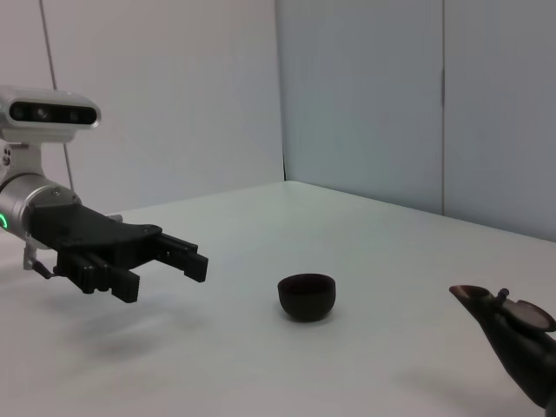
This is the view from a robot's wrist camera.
Input: Let me know the depth of the point located at (477, 296). A rough figure will do.
Output: 0.26 m
Input: Give the depth of the spot at pixel (112, 54) relative to the camera. A rough figure will do.
Output: 0.83 m
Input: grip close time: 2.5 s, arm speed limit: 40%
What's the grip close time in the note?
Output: The grip close time is 2.5 s.
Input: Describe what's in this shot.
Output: A robot arm with a black two-finger gripper and a camera bar reaches over a white table with a small dark round bowl or cup on it, and another dark tool pokes in at the lower right.
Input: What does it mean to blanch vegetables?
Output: Boil briefly, then chill in ice water
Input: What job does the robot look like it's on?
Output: Probably picking up the small dark bowl
Input: Which of these is closer to the viewer: the spot at pixel (274, 188) or the spot at pixel (507, 109)?
Output: The spot at pixel (507, 109)
Input: 0.2 m — is the spot at pixel (224, 370) closer than that to the camera?
Output: No
